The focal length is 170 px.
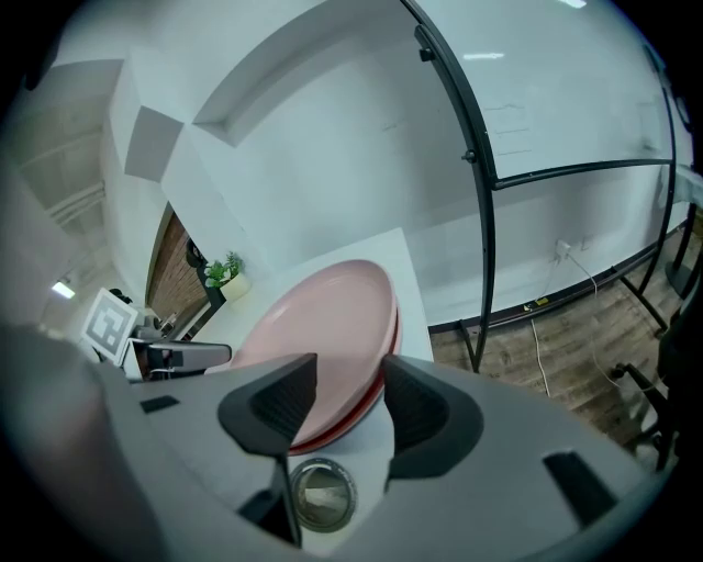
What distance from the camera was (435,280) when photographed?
71.9 centimetres

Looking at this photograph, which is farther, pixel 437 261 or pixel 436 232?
pixel 437 261

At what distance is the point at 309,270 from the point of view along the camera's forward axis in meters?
0.48

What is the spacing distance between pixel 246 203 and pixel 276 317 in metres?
0.57

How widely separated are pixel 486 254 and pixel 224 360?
0.51 meters

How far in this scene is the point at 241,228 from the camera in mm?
543

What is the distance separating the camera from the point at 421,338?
6.59 inches

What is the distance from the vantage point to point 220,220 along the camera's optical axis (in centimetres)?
53.7

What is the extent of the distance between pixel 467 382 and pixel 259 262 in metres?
0.70

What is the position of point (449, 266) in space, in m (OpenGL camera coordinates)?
(0.430, 0.039, -0.667)

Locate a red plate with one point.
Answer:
(394, 334)

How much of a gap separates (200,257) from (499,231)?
1.48m

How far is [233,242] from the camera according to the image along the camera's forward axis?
0.58m

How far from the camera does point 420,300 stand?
21.2cm

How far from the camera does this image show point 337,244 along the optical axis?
71.2 centimetres

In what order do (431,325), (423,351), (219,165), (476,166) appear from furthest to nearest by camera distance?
(431,325), (219,165), (476,166), (423,351)

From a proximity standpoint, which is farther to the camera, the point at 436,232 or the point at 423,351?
the point at 436,232

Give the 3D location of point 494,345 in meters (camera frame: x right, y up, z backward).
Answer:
(0.766, -0.375, -0.689)
